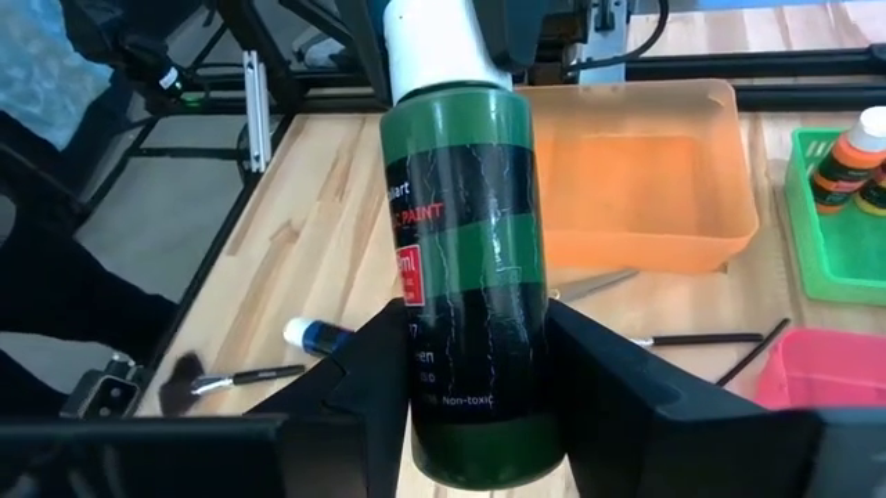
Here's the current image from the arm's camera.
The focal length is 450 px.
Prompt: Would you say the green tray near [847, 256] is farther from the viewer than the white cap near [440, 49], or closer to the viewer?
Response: farther

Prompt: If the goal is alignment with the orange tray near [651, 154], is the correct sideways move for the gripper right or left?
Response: right

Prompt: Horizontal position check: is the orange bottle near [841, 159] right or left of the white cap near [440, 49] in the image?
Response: right

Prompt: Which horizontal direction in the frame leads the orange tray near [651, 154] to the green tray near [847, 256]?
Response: right

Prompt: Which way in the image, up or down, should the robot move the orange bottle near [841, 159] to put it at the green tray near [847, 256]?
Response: down

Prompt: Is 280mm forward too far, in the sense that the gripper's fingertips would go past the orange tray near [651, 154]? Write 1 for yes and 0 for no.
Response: 0

